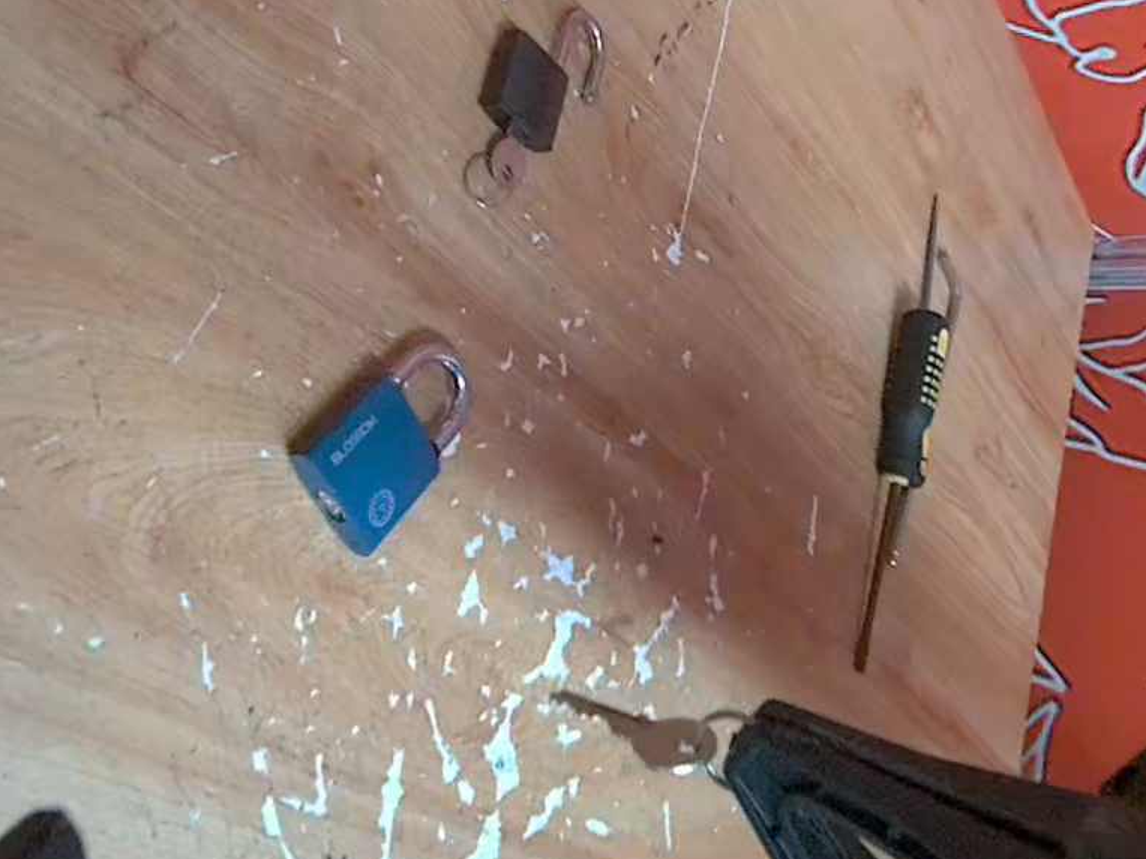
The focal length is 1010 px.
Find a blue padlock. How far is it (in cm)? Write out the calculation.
Location: (374, 451)
Opposite edges: (355, 399), (431, 480)
Apparent span = √((431 - 355)² + (480 - 399)²) = 111 px
Actual span ≈ 3.4 cm
Depth = focal length × actual span / apparent span = 1010 × 3.4 / 111 = 30.9 cm
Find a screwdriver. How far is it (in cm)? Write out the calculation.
Location: (924, 327)
Opposite edges: (856, 671), (940, 246)
Apparent span = √((940 - 856)² + (671 - 246)²) = 433 px
Actual span ≈ 25.2 cm
Depth = focal length × actual span / apparent span = 1010 × 25.2 / 433 = 58.8 cm
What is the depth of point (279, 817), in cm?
28.4
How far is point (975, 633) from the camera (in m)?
0.682
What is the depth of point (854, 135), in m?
0.560
